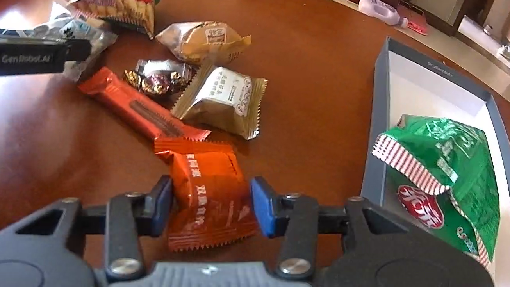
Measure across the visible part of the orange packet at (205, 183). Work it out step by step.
Actual size ~ 5.1 cm
Edge pixels: (199, 141), (214, 247)
Apparent size = sqrt((214 - 199)**2 + (247 - 141)**2) = 107 px
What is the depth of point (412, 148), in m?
0.131
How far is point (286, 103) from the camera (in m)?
0.253
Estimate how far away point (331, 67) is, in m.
0.298
